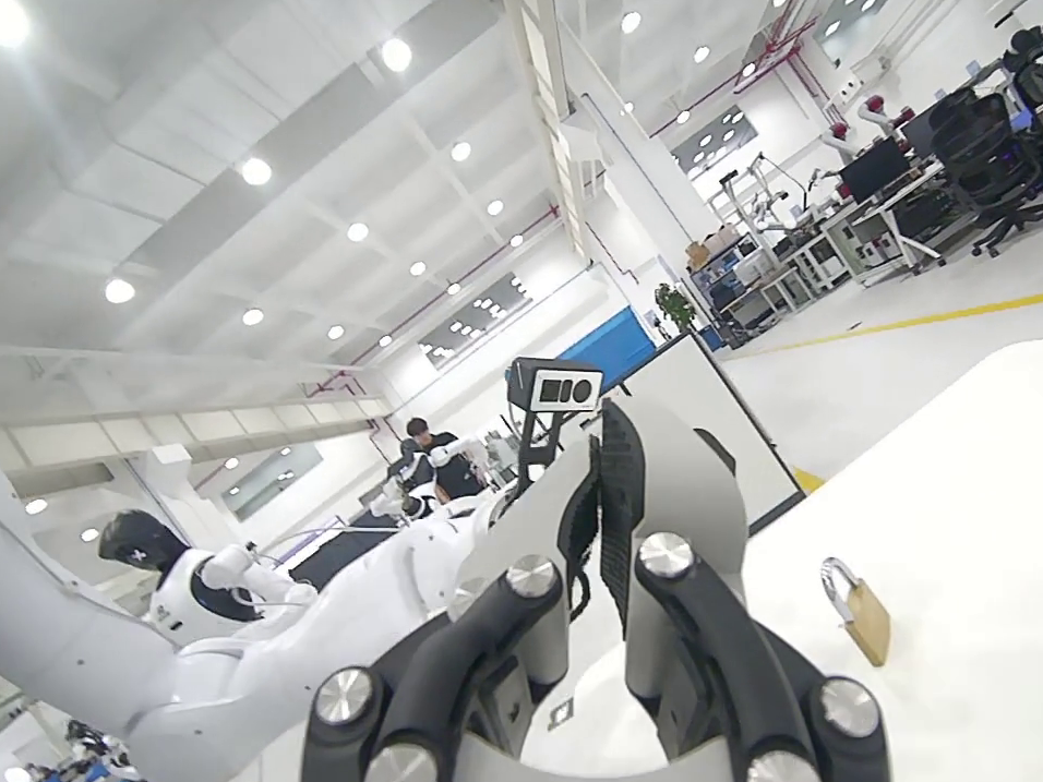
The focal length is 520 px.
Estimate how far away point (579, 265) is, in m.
6.170
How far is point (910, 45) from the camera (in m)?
5.220
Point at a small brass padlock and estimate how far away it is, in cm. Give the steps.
Location: (859, 612)
Edges: (823, 561), (888, 650)
Size in pixels = √((888 - 823)² + (650 - 561)²) = 110 px
True size ≈ 6.4 cm
Distance = focal length × true size / size in pixels = 520 × 6.4 / 110 = 30.3 cm
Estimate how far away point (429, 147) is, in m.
4.204
